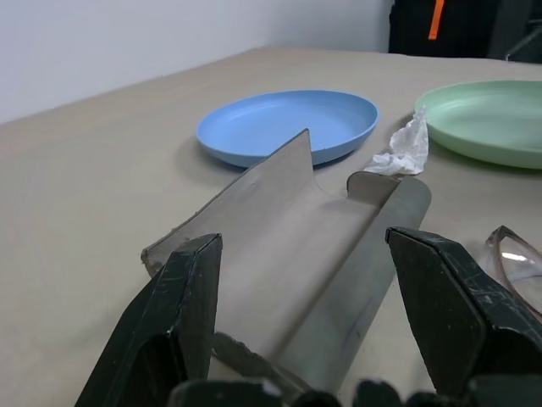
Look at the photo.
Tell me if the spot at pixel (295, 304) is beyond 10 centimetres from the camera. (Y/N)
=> Y
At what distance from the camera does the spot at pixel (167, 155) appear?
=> 33.7 centimetres
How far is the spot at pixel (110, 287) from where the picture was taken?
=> 18.7 centimetres
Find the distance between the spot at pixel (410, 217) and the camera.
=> 17.6 centimetres
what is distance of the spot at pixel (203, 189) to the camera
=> 27.5 centimetres
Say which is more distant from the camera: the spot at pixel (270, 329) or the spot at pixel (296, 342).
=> the spot at pixel (270, 329)
